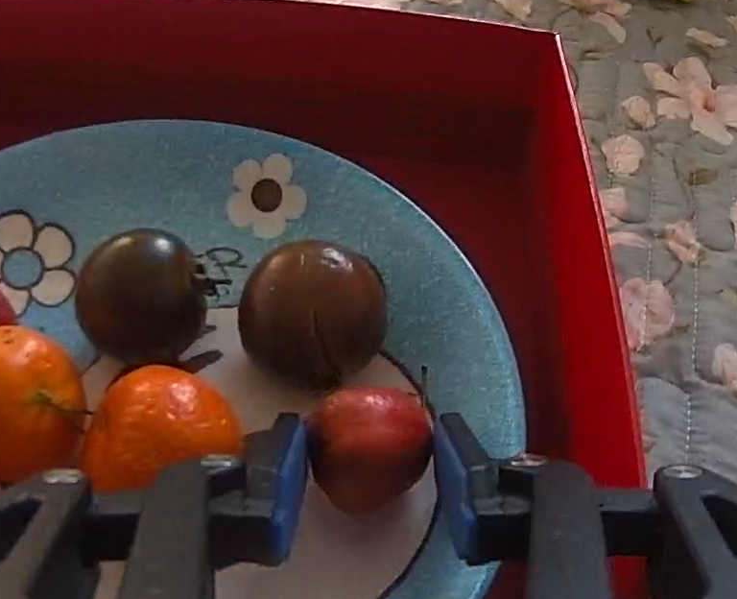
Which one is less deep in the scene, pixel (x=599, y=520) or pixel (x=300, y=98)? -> Pixel (x=599, y=520).
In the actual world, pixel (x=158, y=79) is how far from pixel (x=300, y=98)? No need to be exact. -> 5 cm.
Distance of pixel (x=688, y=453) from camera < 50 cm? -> Yes.
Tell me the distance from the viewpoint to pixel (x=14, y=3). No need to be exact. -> 23 cm.
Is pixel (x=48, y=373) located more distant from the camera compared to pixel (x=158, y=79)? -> No.
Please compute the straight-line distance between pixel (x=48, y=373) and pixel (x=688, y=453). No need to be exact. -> 18 cm.
